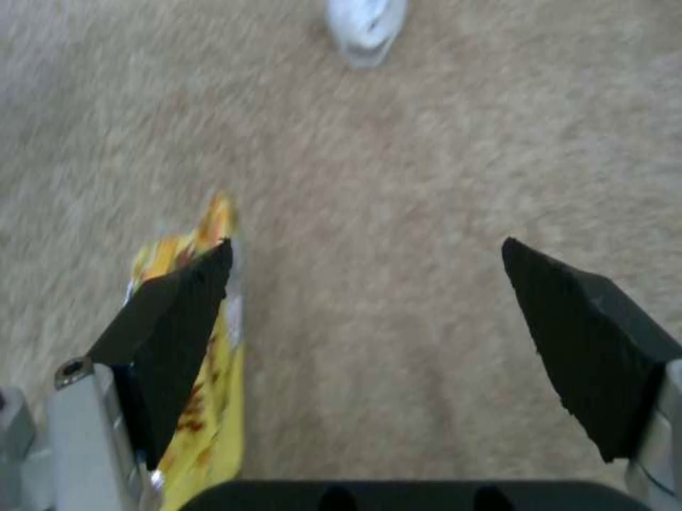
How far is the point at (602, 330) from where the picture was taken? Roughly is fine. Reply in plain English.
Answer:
From the viewpoint of this photo, the point at (602, 330) is 0.08 meters away.
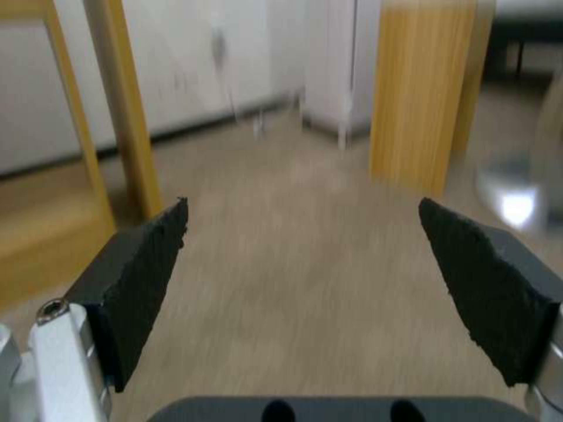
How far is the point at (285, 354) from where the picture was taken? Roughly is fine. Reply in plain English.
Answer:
From the viewpoint of this photo, the point at (285, 354) is 0.46 meters away.
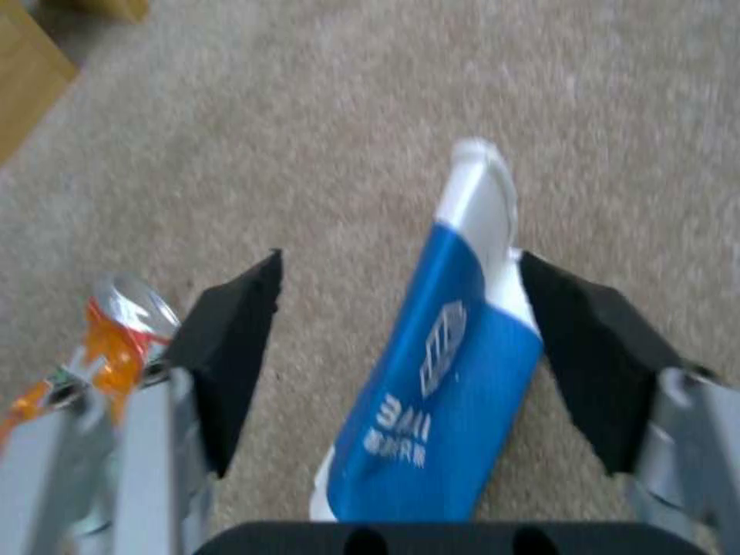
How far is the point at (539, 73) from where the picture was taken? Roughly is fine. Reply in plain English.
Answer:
From the viewpoint of this photo, the point at (539, 73) is 0.23 meters away.
